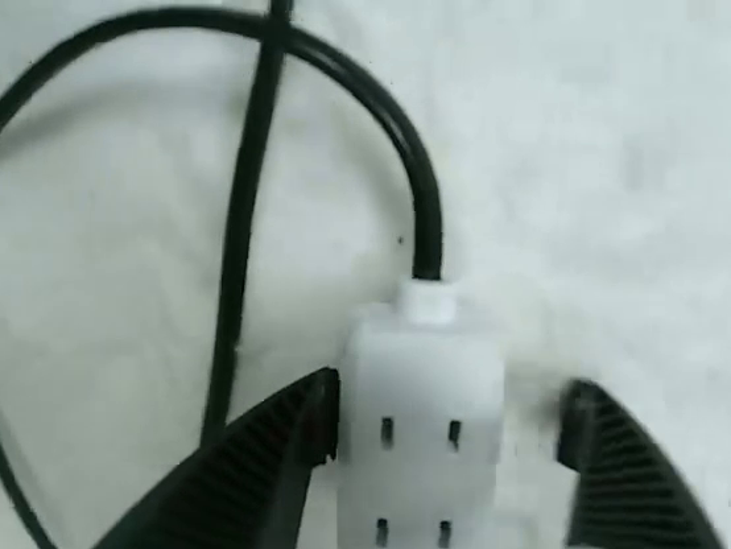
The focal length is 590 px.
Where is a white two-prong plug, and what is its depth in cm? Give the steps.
Pixel: (424, 366)
Endpoints: (341, 419), (502, 419)
Apparent size = 502 - 341 = 161 px
Real size ≈ 3.3 cm
Distance from the camera = focal length · real size / apparent size = 590 · 3.3 / 161 = 12.1 cm
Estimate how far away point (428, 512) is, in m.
0.12
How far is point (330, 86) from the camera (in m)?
0.11
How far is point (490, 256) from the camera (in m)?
0.12
